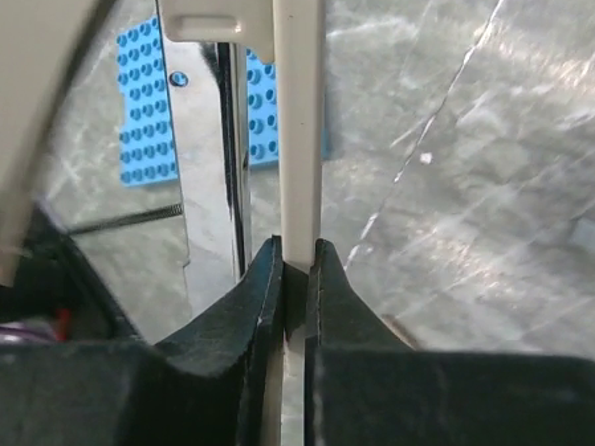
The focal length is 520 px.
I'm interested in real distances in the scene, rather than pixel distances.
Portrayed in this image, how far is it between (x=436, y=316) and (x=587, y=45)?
0.491ft

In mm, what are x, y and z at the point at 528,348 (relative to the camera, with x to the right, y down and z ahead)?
(109, 59, 244)

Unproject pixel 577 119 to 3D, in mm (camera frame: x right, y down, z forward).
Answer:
(126, -47, 227)

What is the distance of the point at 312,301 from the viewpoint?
0.333 feet

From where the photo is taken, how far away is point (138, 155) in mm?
402

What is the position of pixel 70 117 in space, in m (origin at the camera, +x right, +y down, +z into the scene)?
(-0.223, -0.105, 0.515)

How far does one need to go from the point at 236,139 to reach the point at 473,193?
173 mm

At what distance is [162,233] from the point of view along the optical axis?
422 millimetres

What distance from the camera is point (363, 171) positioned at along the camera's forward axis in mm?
300

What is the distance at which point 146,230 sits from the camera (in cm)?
43.6

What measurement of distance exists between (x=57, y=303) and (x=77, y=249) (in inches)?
2.05

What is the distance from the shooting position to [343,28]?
1.002ft

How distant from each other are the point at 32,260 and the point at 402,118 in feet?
1.289

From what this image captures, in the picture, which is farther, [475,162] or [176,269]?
[176,269]

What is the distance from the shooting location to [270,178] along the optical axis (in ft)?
1.132

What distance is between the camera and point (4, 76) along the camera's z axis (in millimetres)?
100

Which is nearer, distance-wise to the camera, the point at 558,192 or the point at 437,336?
the point at 558,192

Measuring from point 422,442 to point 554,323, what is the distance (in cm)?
23.6

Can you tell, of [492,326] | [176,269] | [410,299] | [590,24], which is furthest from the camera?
[176,269]

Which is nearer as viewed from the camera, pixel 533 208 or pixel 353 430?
pixel 353 430

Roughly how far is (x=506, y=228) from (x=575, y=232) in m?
0.032

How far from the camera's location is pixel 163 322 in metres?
0.423

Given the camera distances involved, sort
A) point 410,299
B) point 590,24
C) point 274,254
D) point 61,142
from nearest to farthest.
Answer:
1. point 274,254
2. point 590,24
3. point 410,299
4. point 61,142
